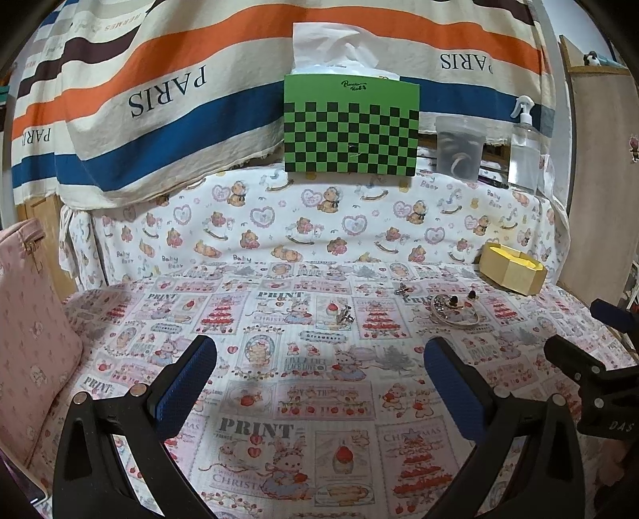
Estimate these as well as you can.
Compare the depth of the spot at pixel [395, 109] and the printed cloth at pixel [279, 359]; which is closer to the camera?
The printed cloth at pixel [279, 359]

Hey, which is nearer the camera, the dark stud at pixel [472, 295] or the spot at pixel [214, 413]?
The spot at pixel [214, 413]

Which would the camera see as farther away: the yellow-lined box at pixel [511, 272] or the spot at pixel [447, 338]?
The yellow-lined box at pixel [511, 272]

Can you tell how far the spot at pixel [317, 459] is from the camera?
11.9 cm

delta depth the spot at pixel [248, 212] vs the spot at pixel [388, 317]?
8.3 cm

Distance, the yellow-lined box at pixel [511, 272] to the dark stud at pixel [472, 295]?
7.5 cm

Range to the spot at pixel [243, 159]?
32.9 cm

